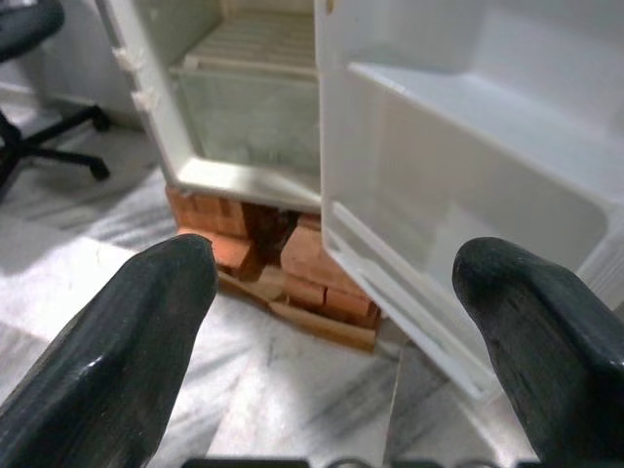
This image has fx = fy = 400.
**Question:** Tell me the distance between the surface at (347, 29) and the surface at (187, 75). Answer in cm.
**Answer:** ~46.9 centimetres

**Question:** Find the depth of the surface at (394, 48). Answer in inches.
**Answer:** ~15.8 inches

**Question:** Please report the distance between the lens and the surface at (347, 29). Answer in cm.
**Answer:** ~40.6 centimetres

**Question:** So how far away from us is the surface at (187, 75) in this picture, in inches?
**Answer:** ~30.3 inches

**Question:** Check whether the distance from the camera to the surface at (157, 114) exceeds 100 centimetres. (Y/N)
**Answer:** N

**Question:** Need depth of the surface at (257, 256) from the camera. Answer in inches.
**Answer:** ~39.6 inches

